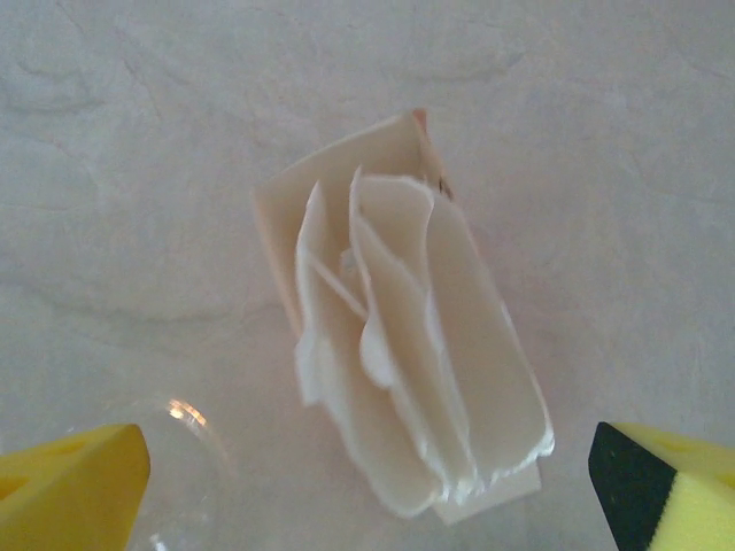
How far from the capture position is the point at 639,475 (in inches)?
3.06

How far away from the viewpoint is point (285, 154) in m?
0.244

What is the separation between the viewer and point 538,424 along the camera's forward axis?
125 millimetres

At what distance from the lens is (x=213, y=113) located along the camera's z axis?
25.5cm

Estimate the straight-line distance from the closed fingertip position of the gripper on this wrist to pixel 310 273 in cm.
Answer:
4.4

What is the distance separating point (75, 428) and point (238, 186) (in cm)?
15.1

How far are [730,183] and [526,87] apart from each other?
10.6cm

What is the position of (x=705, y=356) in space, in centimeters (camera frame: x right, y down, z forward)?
(15.3, 3.5, 19.8)

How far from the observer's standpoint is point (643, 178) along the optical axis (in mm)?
217

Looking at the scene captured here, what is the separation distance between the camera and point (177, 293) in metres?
0.237

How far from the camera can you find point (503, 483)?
194 mm

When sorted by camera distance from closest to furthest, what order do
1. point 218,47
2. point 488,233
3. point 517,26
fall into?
point 488,233 < point 517,26 < point 218,47

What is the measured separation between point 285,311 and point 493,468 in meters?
0.132

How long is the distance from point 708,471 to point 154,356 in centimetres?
22.9

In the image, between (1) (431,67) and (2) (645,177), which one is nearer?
(2) (645,177)

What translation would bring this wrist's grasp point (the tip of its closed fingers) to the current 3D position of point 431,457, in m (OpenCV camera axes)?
(0.018, 0.016, 0.034)

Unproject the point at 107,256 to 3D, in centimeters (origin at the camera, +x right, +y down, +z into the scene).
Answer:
(-14.0, -1.1, 24.6)

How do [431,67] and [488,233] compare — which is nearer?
[488,233]

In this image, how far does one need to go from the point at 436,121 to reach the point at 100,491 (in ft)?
0.709

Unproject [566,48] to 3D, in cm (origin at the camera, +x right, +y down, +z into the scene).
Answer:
(10.8, -12.0, 23.5)

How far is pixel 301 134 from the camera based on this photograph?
24.6cm

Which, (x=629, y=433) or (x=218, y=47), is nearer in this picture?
(x=629, y=433)

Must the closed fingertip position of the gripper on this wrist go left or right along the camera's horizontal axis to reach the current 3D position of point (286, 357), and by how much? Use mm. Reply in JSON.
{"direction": "left", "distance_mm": 39}

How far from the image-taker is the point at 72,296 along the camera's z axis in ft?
0.801

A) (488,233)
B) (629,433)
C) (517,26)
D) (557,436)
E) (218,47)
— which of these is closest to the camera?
(629,433)

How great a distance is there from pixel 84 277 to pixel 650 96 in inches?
12.27

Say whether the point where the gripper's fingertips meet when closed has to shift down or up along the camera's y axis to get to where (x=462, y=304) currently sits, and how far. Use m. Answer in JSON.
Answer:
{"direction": "up", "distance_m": 0.028}
